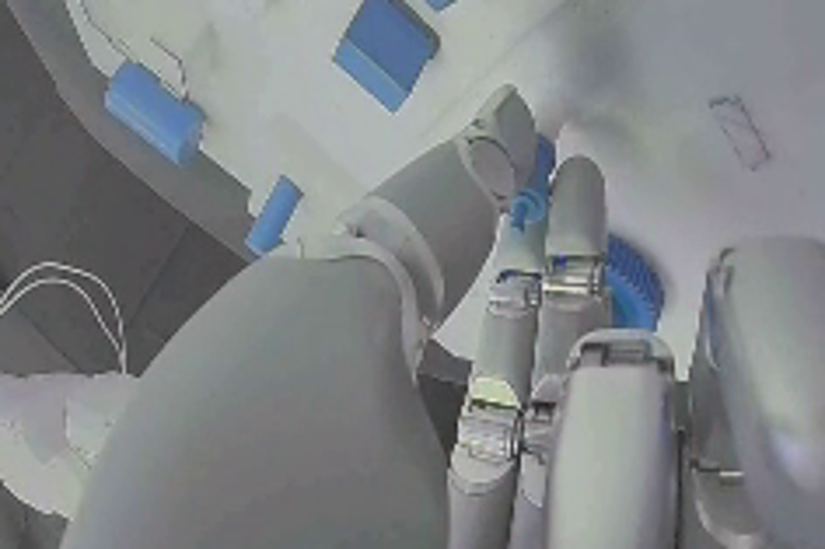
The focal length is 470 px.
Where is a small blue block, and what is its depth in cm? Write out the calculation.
Position in the image: (386, 47)
Edges: (362, 85), (408, 10)
Span in the image = √((408 − 362)² + (85 − 10)²) = 88 px
True span ≈ 2.0 cm
Distance from the camera = focal length × true span ÷ span in the image = 470 × 2.0 ÷ 88 = 10.7 cm
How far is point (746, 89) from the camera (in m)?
0.085
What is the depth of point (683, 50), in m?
0.088
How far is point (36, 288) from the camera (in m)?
1.016
